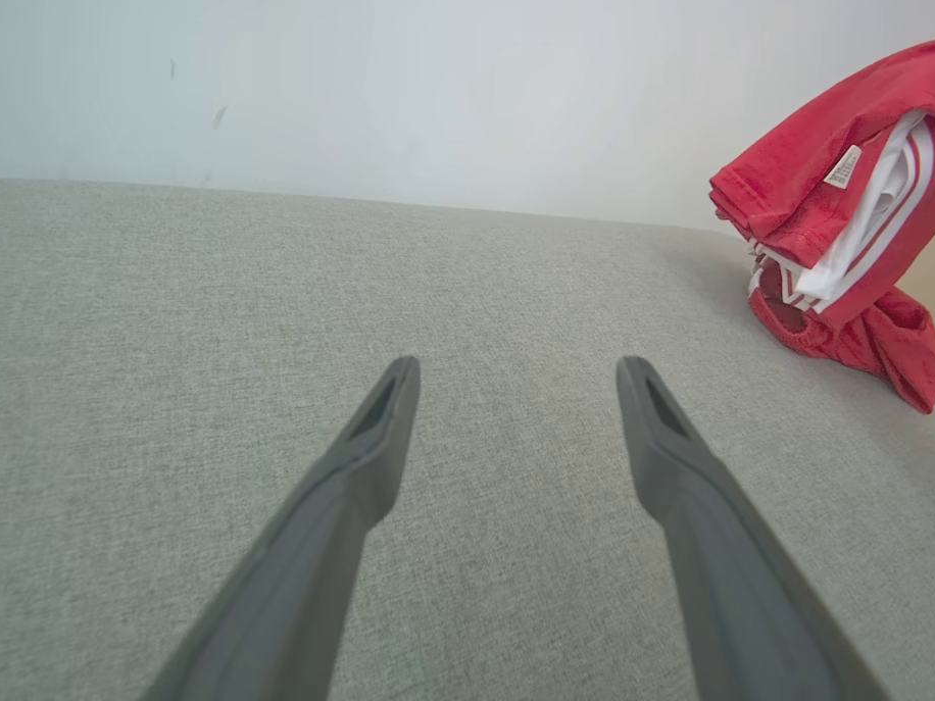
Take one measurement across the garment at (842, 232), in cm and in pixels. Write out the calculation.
True size ≈ 20.8 cm
Endpoints: (806, 354), (897, 53)
Size in the image = √((897 − 806)² + (354 − 53)²) = 314 px
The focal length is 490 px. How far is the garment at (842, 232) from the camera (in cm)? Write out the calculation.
Depth = focal length × true size / size in the image = 490 × 20.8 / 314 = 32.5 cm
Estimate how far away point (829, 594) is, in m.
0.22
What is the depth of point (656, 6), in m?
0.52
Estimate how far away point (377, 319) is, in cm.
25.1
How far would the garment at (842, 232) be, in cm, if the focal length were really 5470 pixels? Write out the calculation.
Depth = focal length × true size / size in the image = 5470 × 20.8 / 314 = 362.3 cm
